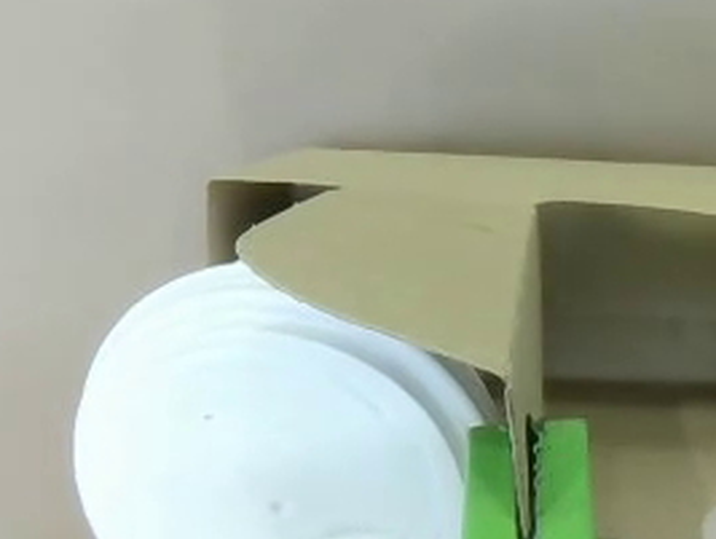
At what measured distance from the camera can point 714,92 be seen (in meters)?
0.357

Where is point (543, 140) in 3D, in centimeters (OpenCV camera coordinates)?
(7.1, -5.0, 37.0)

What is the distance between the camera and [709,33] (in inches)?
13.90

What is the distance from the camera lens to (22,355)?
0.417 meters

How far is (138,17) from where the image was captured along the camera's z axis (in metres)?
0.383

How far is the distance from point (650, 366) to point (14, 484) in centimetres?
28.9

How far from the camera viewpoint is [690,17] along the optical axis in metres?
0.353

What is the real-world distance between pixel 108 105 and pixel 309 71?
86 millimetres

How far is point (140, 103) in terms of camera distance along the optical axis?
1.276ft

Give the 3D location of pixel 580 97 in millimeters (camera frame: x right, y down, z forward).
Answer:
(85, -67, 365)

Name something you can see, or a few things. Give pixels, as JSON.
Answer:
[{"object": "carrier", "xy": [650, 197]}, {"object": "short white lidded cup", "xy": [261, 449]}]

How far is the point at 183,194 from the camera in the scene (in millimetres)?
393

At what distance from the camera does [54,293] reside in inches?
16.12
